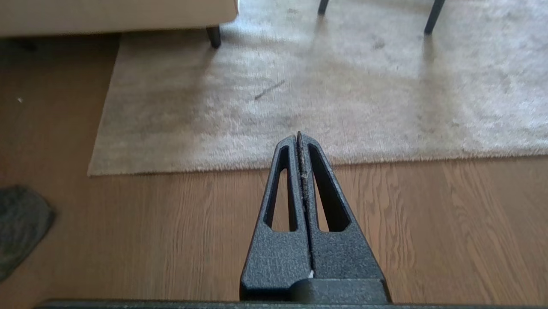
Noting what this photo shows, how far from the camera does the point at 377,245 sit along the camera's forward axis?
26.28 inches

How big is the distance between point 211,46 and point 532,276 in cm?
108.8

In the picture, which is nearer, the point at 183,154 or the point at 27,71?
the point at 183,154

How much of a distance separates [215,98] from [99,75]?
0.410 meters

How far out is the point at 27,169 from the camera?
0.781 m

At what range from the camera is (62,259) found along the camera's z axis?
0.681 meters

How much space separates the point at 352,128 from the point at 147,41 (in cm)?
75.8

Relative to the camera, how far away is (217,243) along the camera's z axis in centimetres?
68.7

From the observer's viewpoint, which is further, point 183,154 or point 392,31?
point 392,31

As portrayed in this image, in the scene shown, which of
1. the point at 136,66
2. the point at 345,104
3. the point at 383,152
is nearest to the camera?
the point at 383,152

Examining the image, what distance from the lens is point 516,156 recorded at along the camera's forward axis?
2.491ft

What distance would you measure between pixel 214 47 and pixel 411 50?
0.662 meters

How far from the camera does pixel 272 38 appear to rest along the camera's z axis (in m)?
0.946

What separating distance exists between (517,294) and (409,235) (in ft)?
0.830

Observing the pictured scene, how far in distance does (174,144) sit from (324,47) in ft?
1.909

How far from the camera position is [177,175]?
762 mm

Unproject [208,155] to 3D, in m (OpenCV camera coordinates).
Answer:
(-0.185, -0.007, 0.775)

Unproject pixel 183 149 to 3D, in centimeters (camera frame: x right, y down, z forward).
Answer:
(-25.8, -2.4, 78.5)

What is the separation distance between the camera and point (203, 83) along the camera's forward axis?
2.870 feet

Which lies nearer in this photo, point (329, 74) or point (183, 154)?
point (183, 154)

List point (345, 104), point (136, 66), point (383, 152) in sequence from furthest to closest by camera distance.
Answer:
1. point (136, 66)
2. point (345, 104)
3. point (383, 152)

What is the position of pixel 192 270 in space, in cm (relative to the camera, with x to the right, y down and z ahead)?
(-19.6, 27.2, 66.3)

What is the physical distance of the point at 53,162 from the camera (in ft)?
2.585
